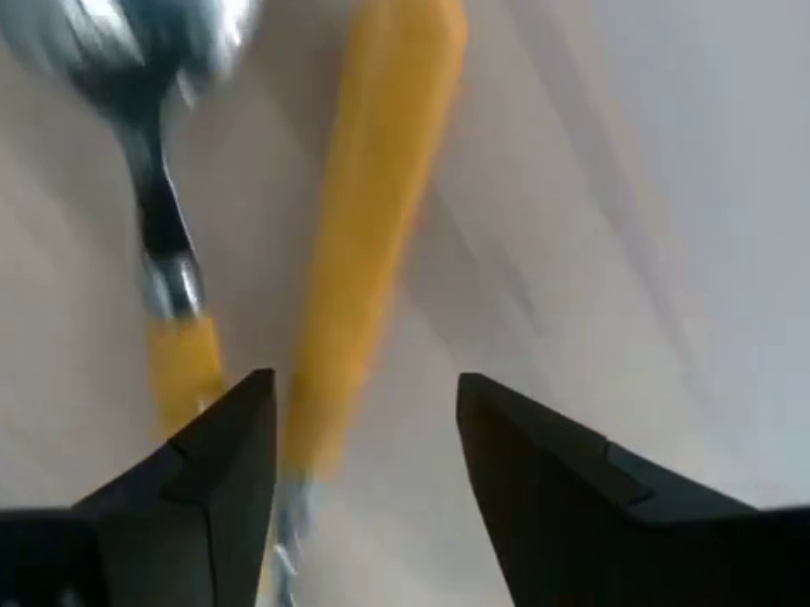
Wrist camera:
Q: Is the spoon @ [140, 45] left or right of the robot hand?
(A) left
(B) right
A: (A) left
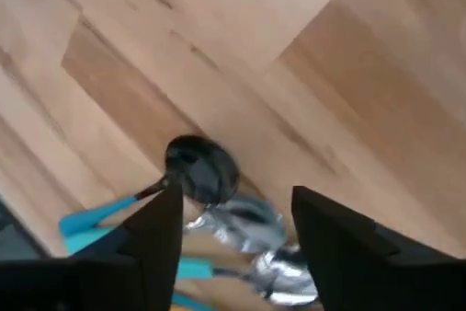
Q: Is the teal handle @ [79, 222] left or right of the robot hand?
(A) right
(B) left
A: (B) left
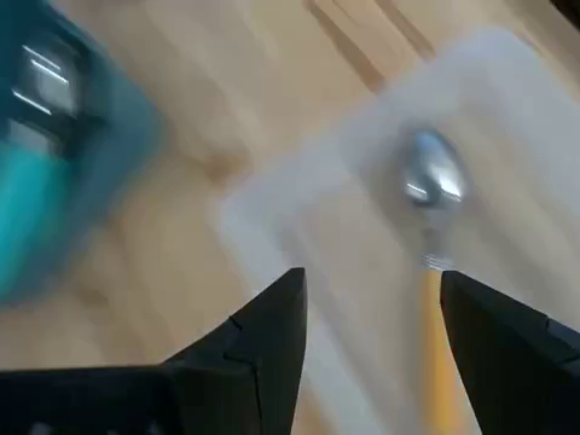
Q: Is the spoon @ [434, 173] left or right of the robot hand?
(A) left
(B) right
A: (B) right
